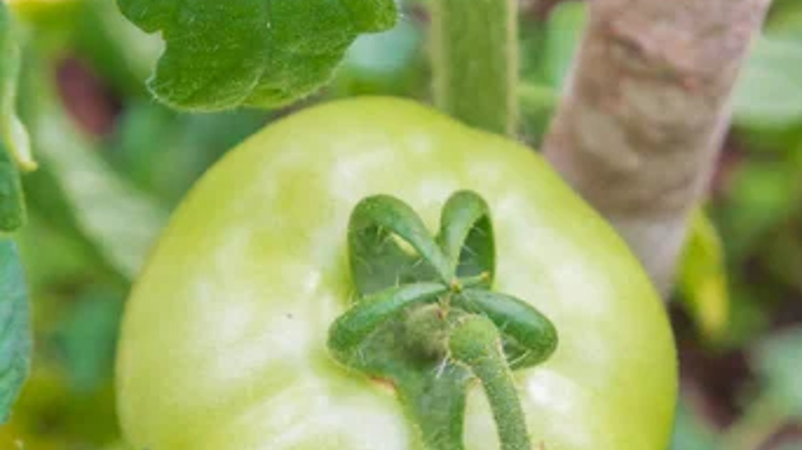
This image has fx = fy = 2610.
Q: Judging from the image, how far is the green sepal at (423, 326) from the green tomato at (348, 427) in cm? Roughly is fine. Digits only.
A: 2
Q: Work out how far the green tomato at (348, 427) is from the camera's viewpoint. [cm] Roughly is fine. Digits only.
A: 34
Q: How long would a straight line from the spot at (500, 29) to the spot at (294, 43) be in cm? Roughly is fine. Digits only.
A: 7
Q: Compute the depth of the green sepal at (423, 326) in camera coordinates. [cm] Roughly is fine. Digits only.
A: 34
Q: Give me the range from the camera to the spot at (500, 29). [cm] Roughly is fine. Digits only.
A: 38
